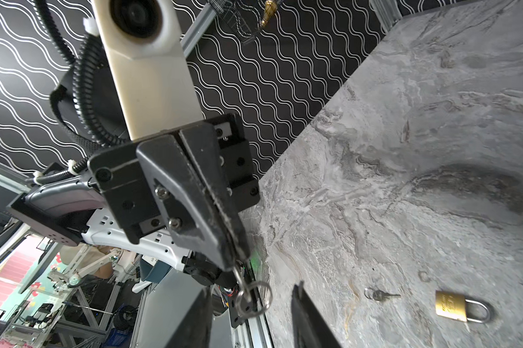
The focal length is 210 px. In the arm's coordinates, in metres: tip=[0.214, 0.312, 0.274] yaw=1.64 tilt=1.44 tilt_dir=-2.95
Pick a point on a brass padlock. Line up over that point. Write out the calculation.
Brass padlock: at (450, 303)
Where the gripper would land: below the image
Error right in the image ~ 0.061 m
Error up in the image ~ 0.058 m
Image right, in the arm's axes = (cos(yaw), sin(yaw)) = (cos(1.64), sin(1.64)) = (-0.069, 0.998)
Image up, in the arm's axes = (-sin(yaw), cos(yaw)) = (-0.998, -0.069)
Move = error right * image right + error up * image up = 0.061 * (-0.069, 0.998) + 0.058 * (-0.998, -0.069) = (-0.062, 0.057) m
Target = tip + move = (0.214, 0.312) + (-0.062, 0.057) = (0.152, 0.369) m
Length of the move = sqrt((-0.062)**2 + 0.057**2) = 0.084 m
Lined up before moving (within 0.02 m)? 0.084 >= 0.02, so no
